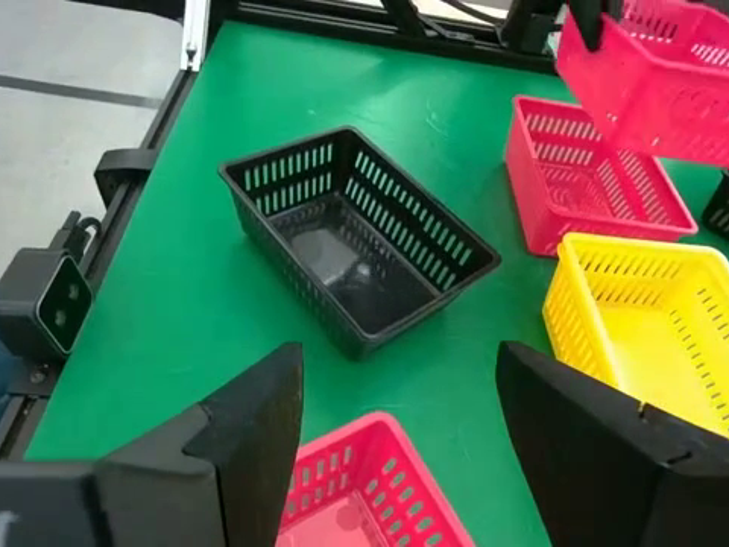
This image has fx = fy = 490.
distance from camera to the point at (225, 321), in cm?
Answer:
29.5 cm.
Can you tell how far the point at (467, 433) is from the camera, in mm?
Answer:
276 mm.
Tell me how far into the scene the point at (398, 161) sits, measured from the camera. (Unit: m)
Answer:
0.426 m.
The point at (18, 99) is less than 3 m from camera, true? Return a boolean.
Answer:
True
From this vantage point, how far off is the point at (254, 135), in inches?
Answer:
16.3 in.
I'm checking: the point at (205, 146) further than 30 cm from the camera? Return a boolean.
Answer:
True
